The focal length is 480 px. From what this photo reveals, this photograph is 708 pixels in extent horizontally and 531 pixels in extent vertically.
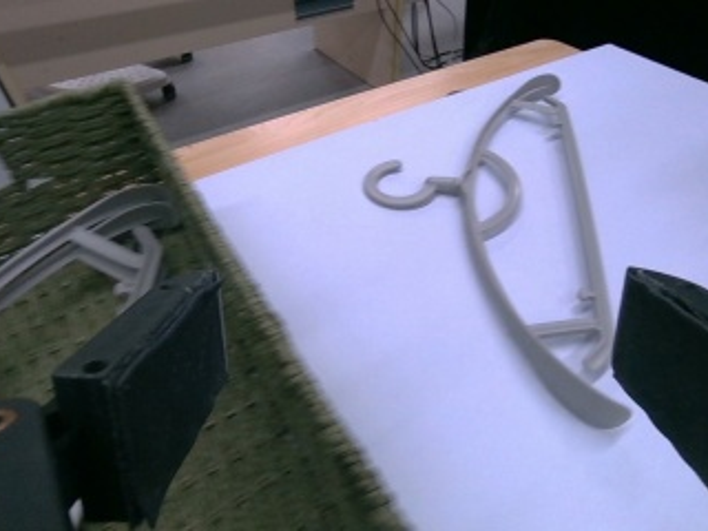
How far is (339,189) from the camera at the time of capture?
420 millimetres

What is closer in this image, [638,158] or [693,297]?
[693,297]

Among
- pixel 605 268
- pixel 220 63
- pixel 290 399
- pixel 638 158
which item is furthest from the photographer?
pixel 220 63

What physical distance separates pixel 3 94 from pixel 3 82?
25 mm

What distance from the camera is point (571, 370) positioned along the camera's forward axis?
10.58 inches

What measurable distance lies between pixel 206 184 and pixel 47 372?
20.0 centimetres

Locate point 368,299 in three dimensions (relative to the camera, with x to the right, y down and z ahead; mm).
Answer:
(10, 24, 332)

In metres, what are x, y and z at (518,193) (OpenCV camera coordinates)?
(0.138, -0.060, 0.397)

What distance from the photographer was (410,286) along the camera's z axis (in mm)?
340

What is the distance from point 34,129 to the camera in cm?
29.8

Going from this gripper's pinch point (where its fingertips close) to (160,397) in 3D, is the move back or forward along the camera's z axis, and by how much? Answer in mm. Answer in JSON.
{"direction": "back", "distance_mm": 42}

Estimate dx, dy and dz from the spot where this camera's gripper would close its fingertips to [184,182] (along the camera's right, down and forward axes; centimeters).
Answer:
(-9.3, -4.6, 11.5)

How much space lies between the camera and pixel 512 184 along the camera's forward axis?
403 mm

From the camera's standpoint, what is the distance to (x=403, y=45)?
5.659ft

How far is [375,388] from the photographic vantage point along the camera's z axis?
0.28 m

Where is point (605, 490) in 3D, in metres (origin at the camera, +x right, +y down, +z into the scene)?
(0.128, 0.115, 0.239)

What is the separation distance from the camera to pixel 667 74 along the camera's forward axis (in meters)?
0.58

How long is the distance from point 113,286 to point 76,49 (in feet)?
3.77

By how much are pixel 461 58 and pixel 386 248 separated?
1721mm

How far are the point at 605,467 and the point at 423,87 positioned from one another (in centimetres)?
47.2

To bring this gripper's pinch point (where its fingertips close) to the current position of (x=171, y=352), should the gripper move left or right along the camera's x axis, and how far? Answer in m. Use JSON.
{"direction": "left", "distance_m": 0.041}

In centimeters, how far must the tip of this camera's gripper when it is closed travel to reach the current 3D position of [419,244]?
26.1

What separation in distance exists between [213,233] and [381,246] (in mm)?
183

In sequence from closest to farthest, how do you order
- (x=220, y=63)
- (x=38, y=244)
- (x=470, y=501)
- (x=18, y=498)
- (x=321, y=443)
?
(x=18, y=498) < (x=321, y=443) < (x=470, y=501) < (x=38, y=244) < (x=220, y=63)

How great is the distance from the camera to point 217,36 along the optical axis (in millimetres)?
1379

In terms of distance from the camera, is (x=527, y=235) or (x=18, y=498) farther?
(x=527, y=235)

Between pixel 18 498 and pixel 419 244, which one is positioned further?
pixel 419 244
